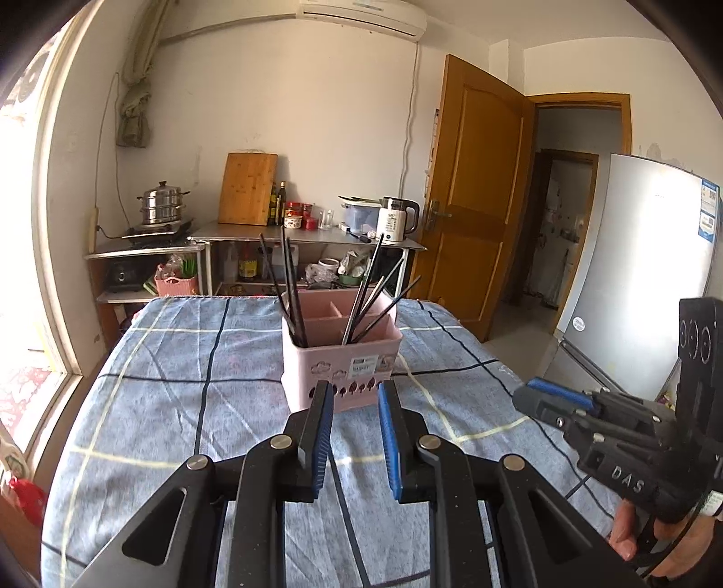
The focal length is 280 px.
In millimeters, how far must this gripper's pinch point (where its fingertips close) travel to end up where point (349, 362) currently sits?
212

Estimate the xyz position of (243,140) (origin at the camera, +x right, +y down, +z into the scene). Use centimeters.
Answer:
(-67.8, -104.4, 130.4)

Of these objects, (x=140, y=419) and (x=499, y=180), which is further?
(x=499, y=180)

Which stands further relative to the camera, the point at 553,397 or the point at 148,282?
the point at 148,282

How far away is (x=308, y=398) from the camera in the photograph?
13.71 inches

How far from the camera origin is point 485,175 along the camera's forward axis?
1423 mm

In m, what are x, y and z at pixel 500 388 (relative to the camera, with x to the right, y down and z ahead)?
(0.257, 0.129, 0.444)

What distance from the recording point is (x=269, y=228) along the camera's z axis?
1445 mm

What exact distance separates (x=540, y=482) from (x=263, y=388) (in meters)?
0.384

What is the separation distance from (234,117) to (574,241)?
13.725ft

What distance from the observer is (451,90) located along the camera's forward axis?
1.125 m

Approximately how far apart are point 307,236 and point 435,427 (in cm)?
118.6

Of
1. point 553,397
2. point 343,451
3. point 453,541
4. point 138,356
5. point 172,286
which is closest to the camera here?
point 453,541

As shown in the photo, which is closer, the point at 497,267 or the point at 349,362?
the point at 349,362

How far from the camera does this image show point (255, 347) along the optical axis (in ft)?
1.525

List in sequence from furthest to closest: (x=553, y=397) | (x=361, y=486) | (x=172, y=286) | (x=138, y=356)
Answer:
1. (x=172, y=286)
2. (x=138, y=356)
3. (x=361, y=486)
4. (x=553, y=397)

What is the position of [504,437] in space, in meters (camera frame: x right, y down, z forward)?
(0.216, 0.178, 0.344)

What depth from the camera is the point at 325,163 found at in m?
1.508

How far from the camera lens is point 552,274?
124.84 inches

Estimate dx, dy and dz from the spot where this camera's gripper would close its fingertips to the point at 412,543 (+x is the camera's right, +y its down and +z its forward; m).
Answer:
(0.055, 0.192, 0.075)

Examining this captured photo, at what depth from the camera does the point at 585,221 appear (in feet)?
6.497

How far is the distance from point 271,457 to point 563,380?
1.139m

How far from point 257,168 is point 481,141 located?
1.341 metres

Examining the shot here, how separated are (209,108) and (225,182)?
530 millimetres

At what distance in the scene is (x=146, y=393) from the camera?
1.021ft

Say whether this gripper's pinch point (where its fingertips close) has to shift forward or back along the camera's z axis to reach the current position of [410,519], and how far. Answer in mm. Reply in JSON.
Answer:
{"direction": "forward", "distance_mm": 102}

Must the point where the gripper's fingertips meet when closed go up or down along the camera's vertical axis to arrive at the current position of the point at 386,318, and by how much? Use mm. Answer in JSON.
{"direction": "up", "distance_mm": 32}
